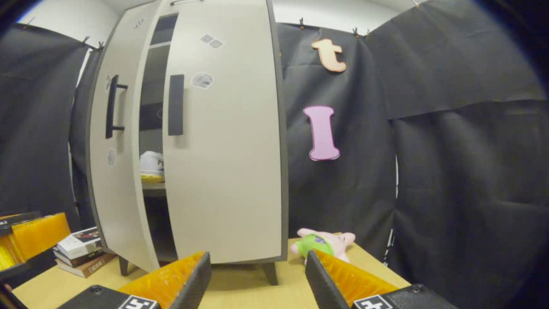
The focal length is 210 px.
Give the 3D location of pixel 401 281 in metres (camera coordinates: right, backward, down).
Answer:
(0.389, -0.395, 0.394)

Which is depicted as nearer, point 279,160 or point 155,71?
point 279,160

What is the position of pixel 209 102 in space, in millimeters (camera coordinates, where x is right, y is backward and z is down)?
(-131, -398, -126)

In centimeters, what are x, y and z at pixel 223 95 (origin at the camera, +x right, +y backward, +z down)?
(-10.6, -41.0, -14.4)

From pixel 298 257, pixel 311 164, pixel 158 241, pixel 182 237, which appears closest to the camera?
pixel 182 237

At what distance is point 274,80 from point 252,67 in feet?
0.21

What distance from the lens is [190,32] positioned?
14.91 inches

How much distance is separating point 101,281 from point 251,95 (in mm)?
725

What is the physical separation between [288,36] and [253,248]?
4.112 ft

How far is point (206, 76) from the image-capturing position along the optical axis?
0.39 m

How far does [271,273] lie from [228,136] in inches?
16.28

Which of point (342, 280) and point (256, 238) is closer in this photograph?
point (342, 280)

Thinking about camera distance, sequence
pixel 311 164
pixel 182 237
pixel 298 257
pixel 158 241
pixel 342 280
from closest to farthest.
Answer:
pixel 342 280 → pixel 182 237 → pixel 158 241 → pixel 298 257 → pixel 311 164

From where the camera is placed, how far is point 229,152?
0.42m

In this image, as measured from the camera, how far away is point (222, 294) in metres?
0.39

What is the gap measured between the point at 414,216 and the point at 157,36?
155.9 centimetres

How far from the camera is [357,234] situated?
1.02 metres

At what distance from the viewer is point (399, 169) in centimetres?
101.5

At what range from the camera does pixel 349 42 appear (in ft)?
3.65

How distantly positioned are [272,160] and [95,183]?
1.445ft

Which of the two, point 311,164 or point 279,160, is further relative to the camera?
point 311,164

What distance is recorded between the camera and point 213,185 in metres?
0.40

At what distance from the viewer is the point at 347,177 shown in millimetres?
1004
